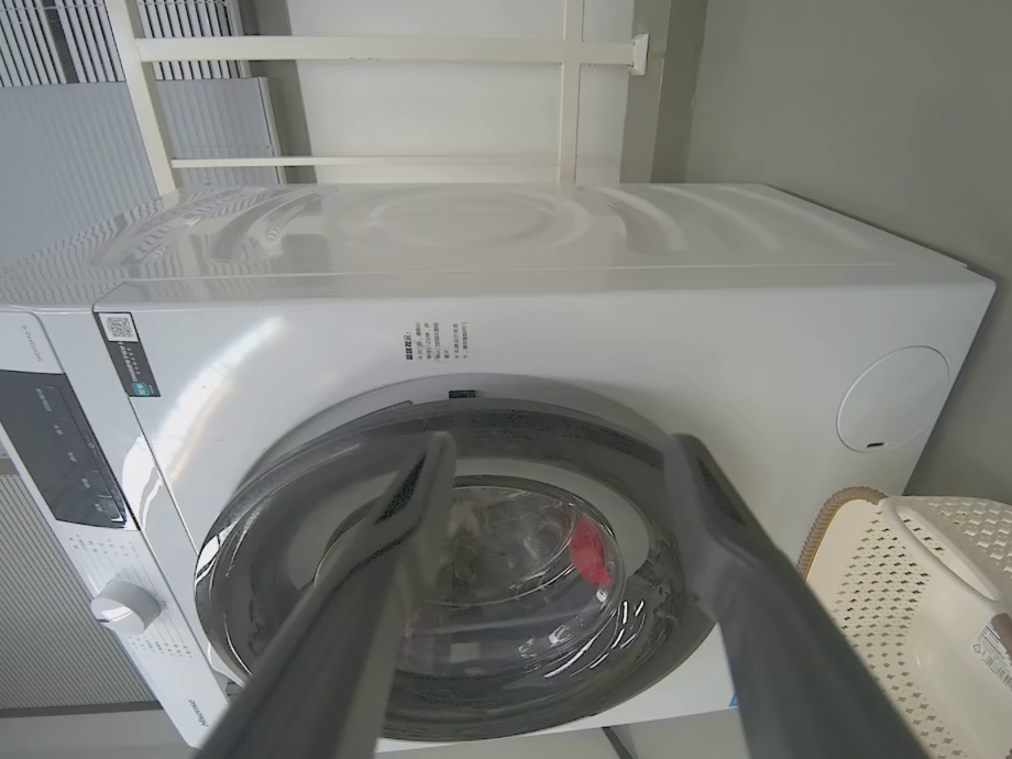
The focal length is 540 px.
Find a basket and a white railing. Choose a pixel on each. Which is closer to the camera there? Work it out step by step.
Basket: at (1007, 603), depth ≈ 30.7 cm
White railing: at (567, 51), depth ≈ 97.9 cm
Comparison: 30.7 < 97.9
Closer to the camera: basket
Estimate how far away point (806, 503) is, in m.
0.49
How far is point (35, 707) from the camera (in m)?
1.62
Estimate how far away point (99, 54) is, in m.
0.84
